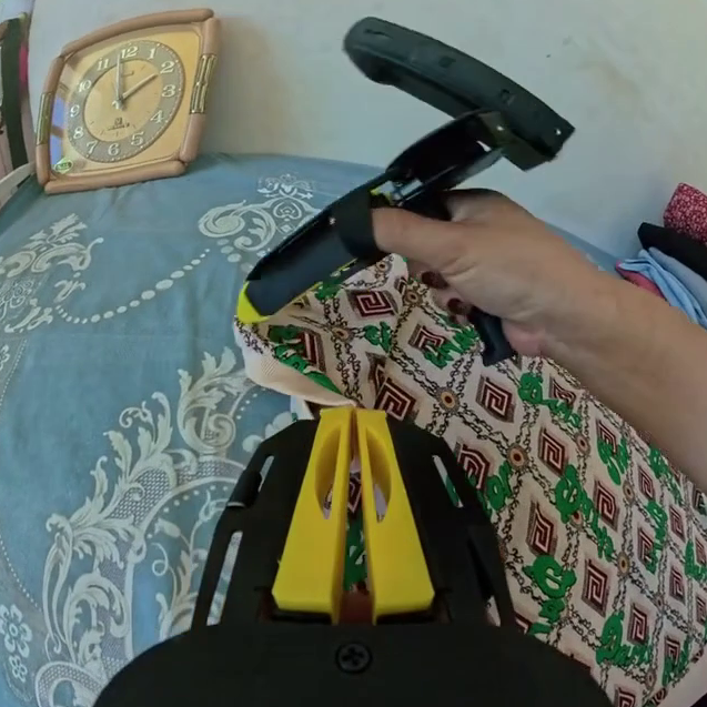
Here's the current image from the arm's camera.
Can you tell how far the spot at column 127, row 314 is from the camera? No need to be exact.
26 cm.
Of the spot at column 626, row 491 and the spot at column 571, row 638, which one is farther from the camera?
The spot at column 626, row 491.
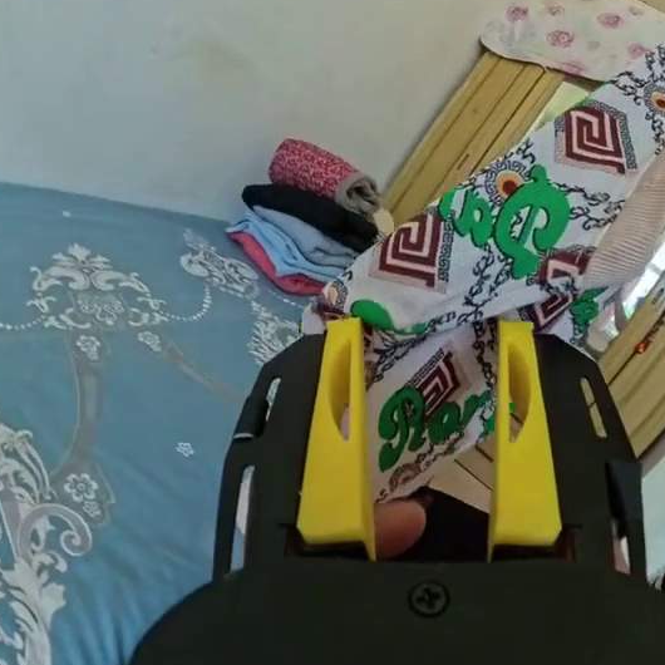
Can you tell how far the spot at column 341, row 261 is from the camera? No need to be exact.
108 cm.
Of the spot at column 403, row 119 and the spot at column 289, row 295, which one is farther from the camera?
The spot at column 403, row 119.
